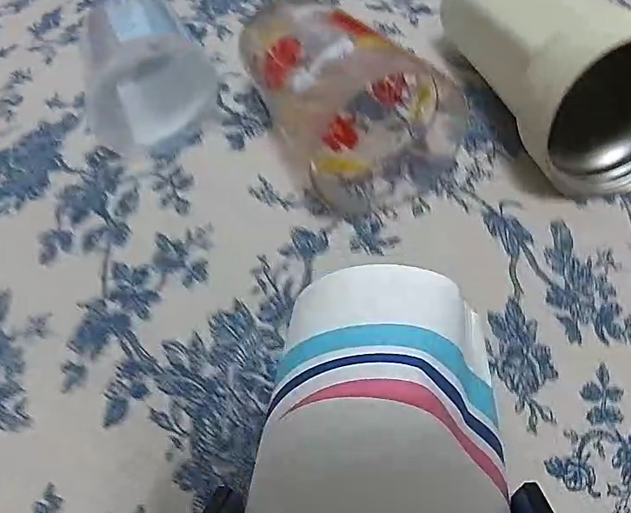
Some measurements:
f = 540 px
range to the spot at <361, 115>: 9 in
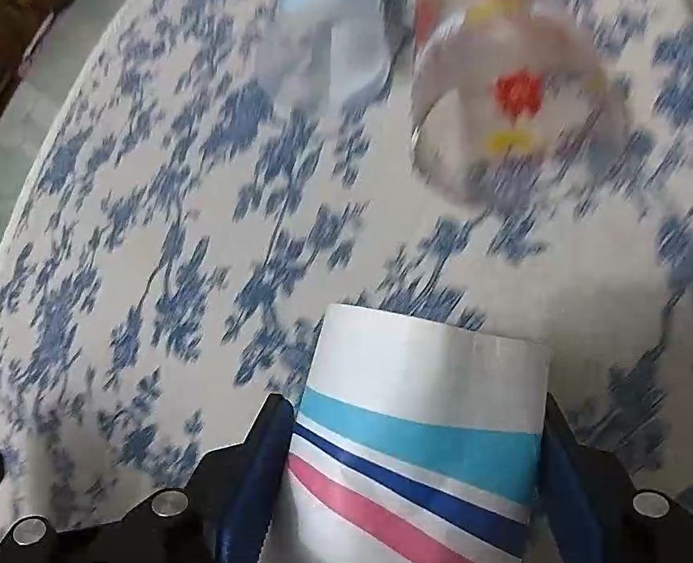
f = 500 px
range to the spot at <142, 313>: 10 in
